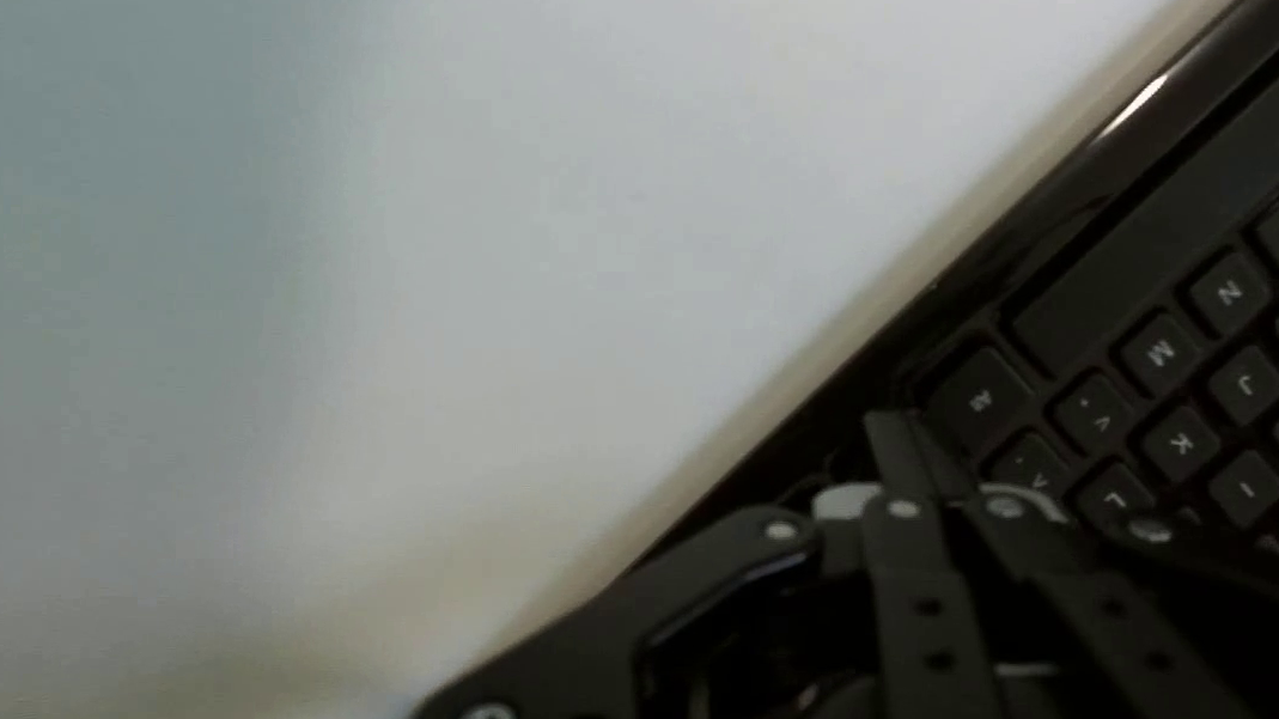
[request] Considering only the image's vertical axis, to reach the space bar, which way does the key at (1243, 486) need to move?
[reply] up
[request] Considering only horizontal position, should the space bar be moved right or left to be centred in the frame?
[reply] left
[request] Right or left: which way would the key need to move to be horizontally centred in the frame?
[reply] left
